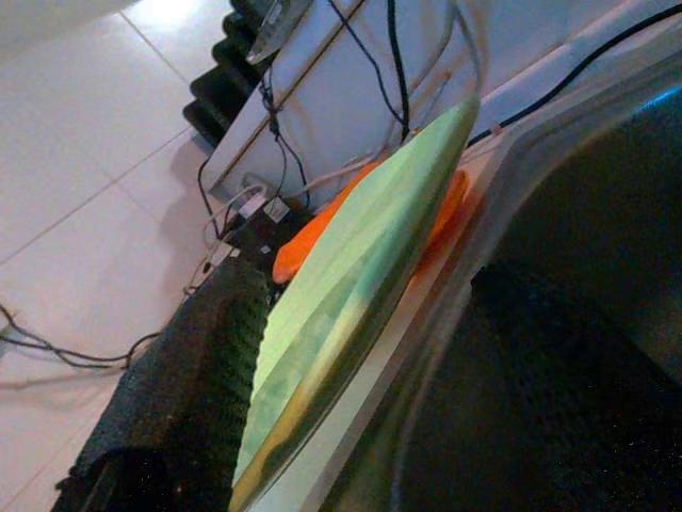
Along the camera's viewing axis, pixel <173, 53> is 35.6 in out.
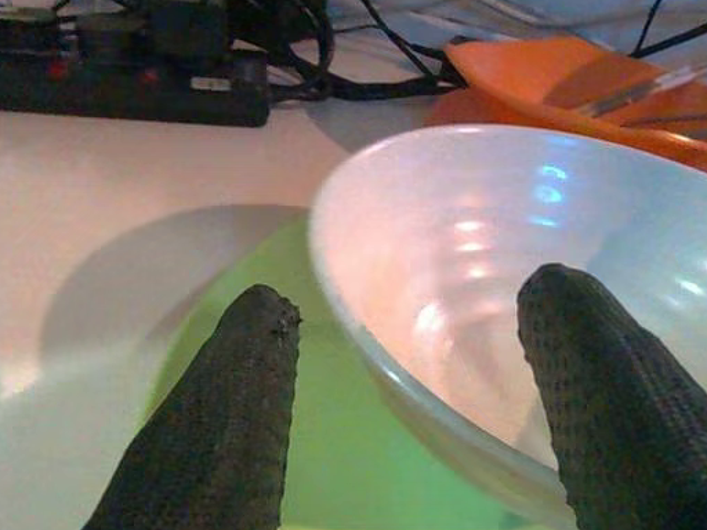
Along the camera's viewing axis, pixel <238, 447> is 2.5 in out.
